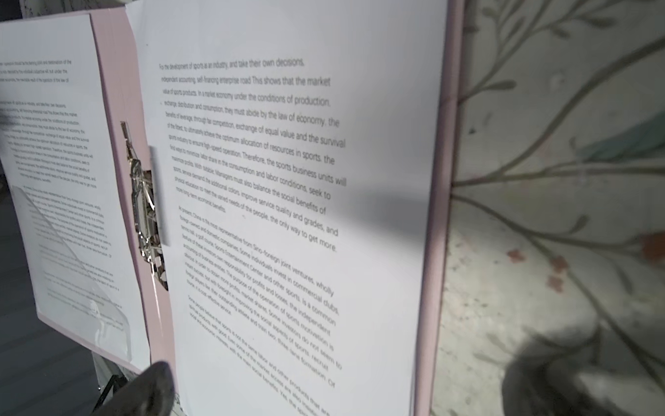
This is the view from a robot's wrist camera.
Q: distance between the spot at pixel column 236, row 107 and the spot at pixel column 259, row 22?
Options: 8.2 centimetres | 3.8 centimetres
3.8 centimetres

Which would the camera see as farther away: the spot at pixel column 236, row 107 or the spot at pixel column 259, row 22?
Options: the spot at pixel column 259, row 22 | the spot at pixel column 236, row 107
the spot at pixel column 236, row 107

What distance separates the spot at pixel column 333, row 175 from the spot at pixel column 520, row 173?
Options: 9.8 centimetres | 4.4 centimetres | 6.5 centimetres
6.5 centimetres

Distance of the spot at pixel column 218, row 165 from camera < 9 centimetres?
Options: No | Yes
No

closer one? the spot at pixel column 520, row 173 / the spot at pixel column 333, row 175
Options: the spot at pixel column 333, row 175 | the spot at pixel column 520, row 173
the spot at pixel column 520, row 173

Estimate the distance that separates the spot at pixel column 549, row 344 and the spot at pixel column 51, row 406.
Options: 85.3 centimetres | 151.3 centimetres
85.3 centimetres

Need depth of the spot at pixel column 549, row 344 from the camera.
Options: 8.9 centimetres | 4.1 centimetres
8.9 centimetres

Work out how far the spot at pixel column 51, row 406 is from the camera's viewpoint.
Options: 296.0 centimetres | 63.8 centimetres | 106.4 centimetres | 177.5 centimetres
63.8 centimetres

